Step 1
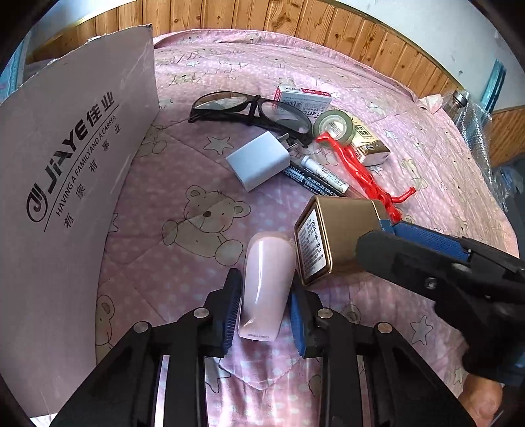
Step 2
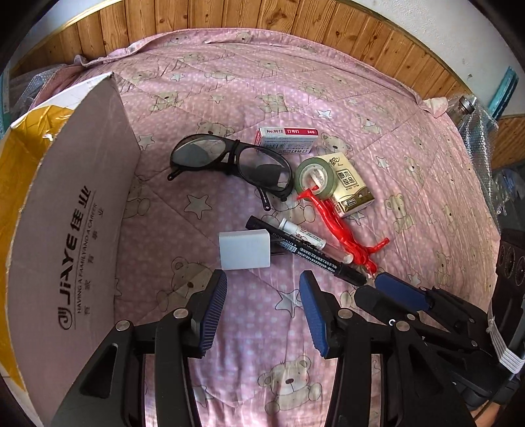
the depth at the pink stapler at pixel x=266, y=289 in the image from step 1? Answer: 88 mm
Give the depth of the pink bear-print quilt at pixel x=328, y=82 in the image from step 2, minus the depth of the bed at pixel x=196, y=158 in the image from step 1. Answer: 187 mm
